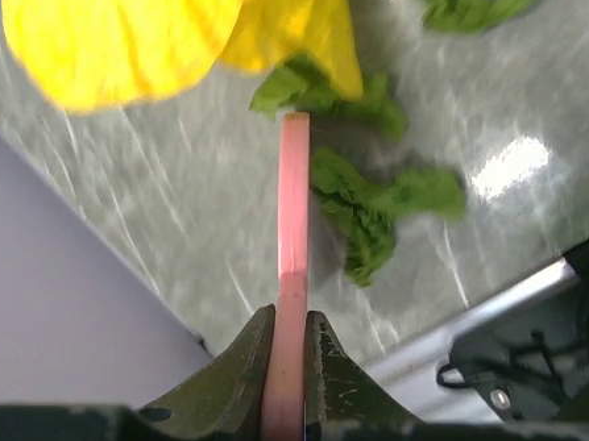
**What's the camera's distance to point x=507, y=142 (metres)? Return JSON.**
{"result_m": 0.23}

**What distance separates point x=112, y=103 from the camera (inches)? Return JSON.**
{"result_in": 8}

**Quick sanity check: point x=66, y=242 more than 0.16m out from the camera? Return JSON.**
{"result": true}

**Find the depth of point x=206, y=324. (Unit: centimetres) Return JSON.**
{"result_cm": 36}

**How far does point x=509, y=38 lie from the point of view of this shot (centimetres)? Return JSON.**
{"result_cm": 22}

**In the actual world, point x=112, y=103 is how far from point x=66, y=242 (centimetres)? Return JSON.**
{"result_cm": 23}

